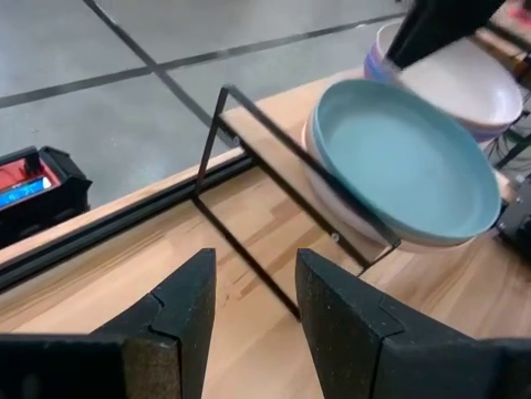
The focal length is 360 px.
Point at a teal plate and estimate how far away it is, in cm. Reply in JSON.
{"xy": [404, 155], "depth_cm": 34.7}
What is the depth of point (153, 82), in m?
2.087
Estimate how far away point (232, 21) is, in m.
2.883
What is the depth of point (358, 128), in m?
0.351
